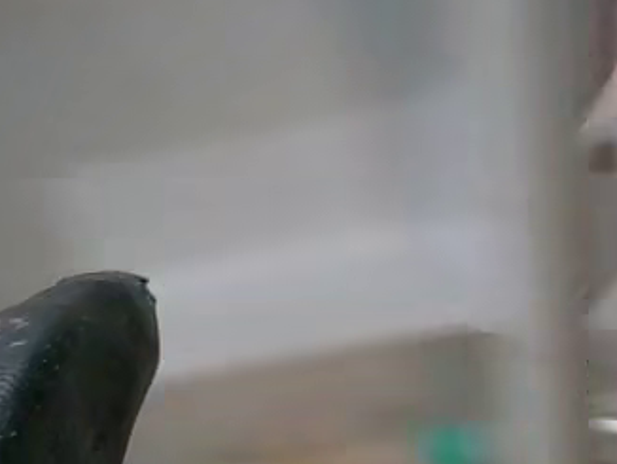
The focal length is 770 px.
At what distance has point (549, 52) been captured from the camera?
28.6 centimetres

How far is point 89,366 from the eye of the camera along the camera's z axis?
0.262 ft

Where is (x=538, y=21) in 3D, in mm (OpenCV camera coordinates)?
(86, -78, 282)

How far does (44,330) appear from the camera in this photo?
7.6cm

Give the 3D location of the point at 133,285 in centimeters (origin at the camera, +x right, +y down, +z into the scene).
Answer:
(-2.2, 0.7, 9.8)

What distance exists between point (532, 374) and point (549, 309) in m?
0.06

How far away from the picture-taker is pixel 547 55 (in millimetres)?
287

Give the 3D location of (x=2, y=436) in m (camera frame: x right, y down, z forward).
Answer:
(-0.025, 0.017, 0.063)

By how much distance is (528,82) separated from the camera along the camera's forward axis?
301mm

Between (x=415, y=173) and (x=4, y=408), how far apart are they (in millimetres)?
344

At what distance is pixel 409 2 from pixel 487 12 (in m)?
0.04

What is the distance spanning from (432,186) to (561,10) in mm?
134

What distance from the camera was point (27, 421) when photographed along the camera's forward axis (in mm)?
66

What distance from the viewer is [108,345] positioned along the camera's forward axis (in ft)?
0.28

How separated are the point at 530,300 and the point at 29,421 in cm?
32.4

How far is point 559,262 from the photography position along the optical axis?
334 millimetres

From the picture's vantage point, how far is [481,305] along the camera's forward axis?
37.7 cm
